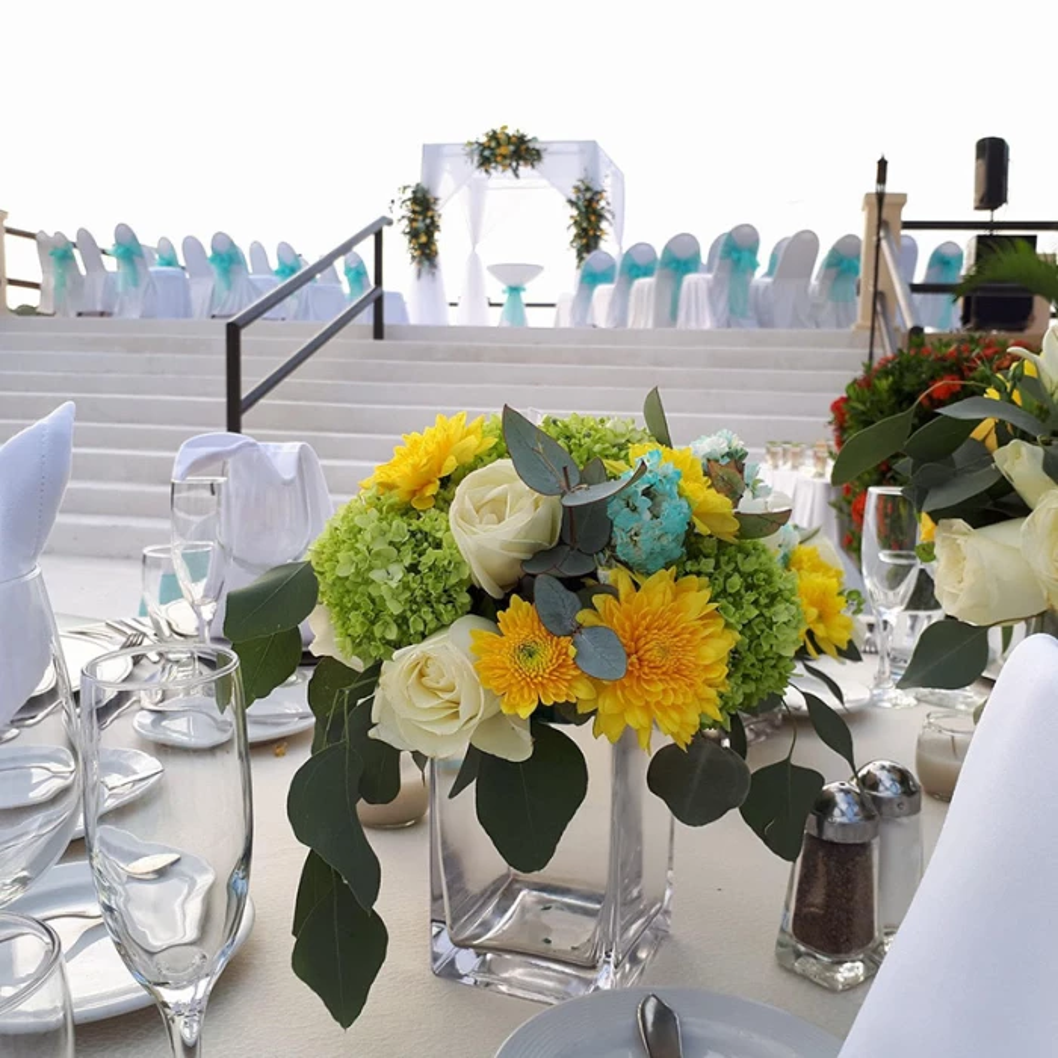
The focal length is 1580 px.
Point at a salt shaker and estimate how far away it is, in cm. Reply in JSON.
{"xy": [833, 892], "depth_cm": 86.9}
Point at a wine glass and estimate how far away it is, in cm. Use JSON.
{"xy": [889, 578], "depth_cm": 129.8}
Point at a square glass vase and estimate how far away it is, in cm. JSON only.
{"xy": [559, 898], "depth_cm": 87.5}
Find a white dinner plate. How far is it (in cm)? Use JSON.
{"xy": [696, 1028], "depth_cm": 78.5}
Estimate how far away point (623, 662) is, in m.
0.728
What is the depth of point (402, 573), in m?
0.768
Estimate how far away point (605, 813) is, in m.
0.855
